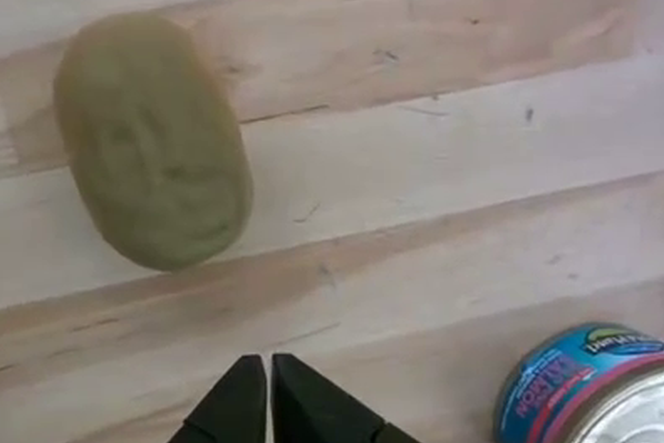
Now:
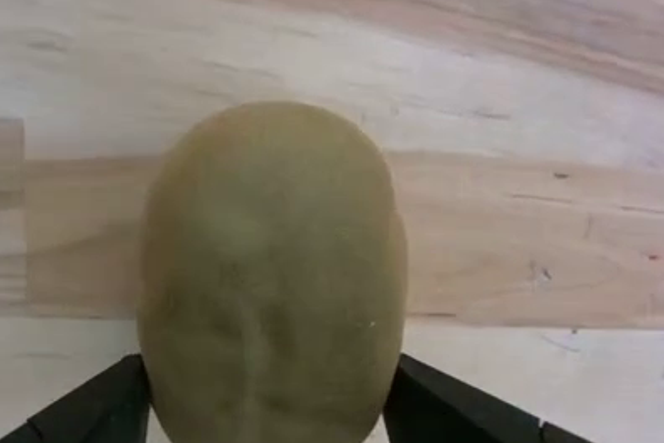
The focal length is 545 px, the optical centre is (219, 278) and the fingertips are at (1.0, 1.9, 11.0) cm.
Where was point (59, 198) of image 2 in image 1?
[18, 83]
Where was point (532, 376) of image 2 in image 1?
[413, 144]
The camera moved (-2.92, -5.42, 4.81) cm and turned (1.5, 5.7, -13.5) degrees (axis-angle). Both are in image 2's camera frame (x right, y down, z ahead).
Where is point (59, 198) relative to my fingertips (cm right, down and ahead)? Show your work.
Match in image 1: (18, 83)
Lens distortion: small
Corrected for the turn = (18, 83) rotated by (-1.5, -5.7, 13.5) degrees = (9, 43)
Parallax in y = 43 - 198 = -155 px
Pixels from centre = 43 - 278 = -235 px
Depth = (focal length * move down - pixels from centre * move ahead) / parallax = (545 * (-5.42) - (-235) * 4.81) / (-155) = (-2953.9 - (-1130.35)) / (-155) = -1823.55 / (-155) = 11.8 cm
Right of the camera = (x - centre x) * depth / focal length = (59 - 219) * 11.8 / 545 = -3.5 cm
Down from the camera = (y - centre y) * depth / focal length = (198 - 278) * 11.8 / 545 = -1.7 cm
Offset = (right, down, depth) - fingertips = (-3.5, -1.7, 11.8) - (1.0, 1.9, 11.0) = (-4.5, -3.6, 0.8) cm
Would closing now pinch that exact spot? no
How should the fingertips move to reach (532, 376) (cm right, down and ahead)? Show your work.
Match in image 1: (413, 144)
Lens distortion: small
Corrected for the turn = (413, 144) rotated by (-1.5, -5.7, 13.5) degrees = (376, 204)
Parallax in y = 204 - 376 = -172 px
Pixels from centre = 204 - 278 = -74 px
Depth = (focal length * move down - pixels from centre * move ahead) / parallax = (545 * (-5.42) - (-74) * 4.81) / (-172) = (-2953.9 - (-355.94)) / (-172) = -2597.96 / (-172) = 15.1 cm
Right of the camera = (x - centre x) * depth / focal length = (532 - 219) * 15.1 / 545 = 8.7 cm
Down from the camera = (y - centre y) * depth / focal length = (376 - 278) * 15.1 / 545 = 2.7 cm
Offset = (right, down, depth) - fingertips = (8.7, 2.7, 15.1) - (1.0, 1.9, 11.0) = (7.7, 0.8, 4.1) cm
Would closing now pinch that exact spot? no
